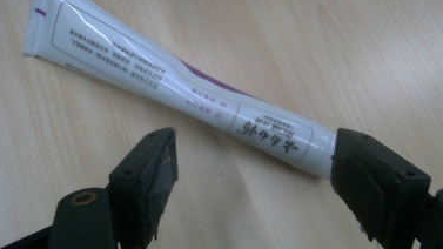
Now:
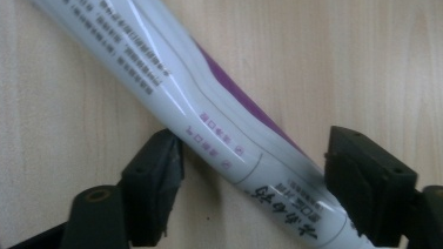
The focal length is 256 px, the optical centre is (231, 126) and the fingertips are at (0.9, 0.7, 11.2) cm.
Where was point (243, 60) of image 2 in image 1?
[210, 62]
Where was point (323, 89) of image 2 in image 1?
[272, 67]
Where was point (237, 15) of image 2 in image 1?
[197, 37]
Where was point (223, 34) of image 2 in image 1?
[191, 50]
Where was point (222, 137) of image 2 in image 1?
[209, 99]
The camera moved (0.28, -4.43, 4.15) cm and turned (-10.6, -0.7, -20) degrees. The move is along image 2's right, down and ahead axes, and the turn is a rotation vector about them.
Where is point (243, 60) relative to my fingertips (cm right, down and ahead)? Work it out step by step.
Same point in image 1: (210, 62)
Lens distortion: small
Without the rotation = (210, 62) rotated by (10.6, 0.7, 20) degrees = (245, 6)
Shift in y = 6 - 60 = -54 px
Pixels from centre = 6 - 126 = -120 px
Depth = (focal length * move down - pixels from centre * move ahead) / shift = (256 * (-4.43) - (-120) * 4.15) / (-54) = (-1134.08 - (-498)) / (-54) = -636.08 / (-54) = 11.8 cm
Right of the camera = (x - centre x) * depth / focal length = (243 - 231) * 11.8 / 256 = 0.6 cm
Down from the camera = (y - centre y) * depth / focal length = (60 - 126) * 11.8 / 256 = -3.0 cm
Offset = (right, down, depth) - fingertips = (0.6, -3.0, 11.8) - (0.9, 0.7, 11.2) = (-0.3, -3.7, 0.6) cm
Between the fingers? no
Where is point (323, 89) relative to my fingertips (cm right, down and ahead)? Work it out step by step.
Same point in image 1: (272, 67)
Lens distortion: small
Without the rotation = (272, 67) rotated by (10.6, 0.7, 20) degrees = (305, 35)
Shift in y = 35 - 89 = -54 px
Pixels from centre = 35 - 126 = -91 px
Depth = (focal length * move down - pixels from centre * move ahead) / shift = (256 * (-4.43) - (-91) * 4.15) / (-54) = (-1134.08 - (-377.65)) / (-54) = -756.43 / (-54) = 14.0 cm
Right of the camera = (x - centre x) * depth / focal length = (323 - 231) * 14.0 / 256 = 5.0 cm
Down from the camera = (y - centre y) * depth / focal length = (89 - 126) * 14.0 / 256 = -2.0 cm
Offset = (right, down, depth) - fingertips = (5.0, -2.0, 14.0) - (0.9, 0.7, 11.2) = (4.1, -2.7, 2.8) cm
Between the fingers? no
